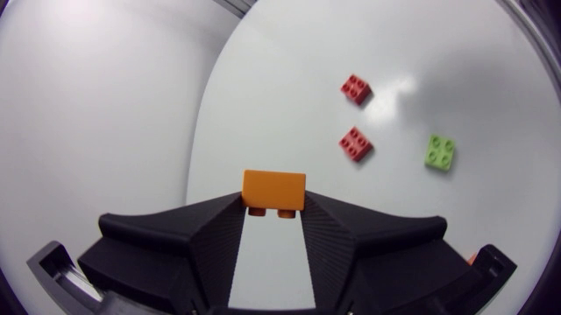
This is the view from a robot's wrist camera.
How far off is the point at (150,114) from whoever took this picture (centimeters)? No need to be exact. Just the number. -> 55
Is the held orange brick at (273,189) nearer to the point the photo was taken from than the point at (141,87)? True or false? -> True
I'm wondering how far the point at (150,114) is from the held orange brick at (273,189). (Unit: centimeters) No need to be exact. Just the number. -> 61
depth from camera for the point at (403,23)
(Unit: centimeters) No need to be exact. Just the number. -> 22
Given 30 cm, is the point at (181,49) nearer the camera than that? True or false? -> False
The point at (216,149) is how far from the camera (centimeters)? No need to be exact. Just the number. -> 50
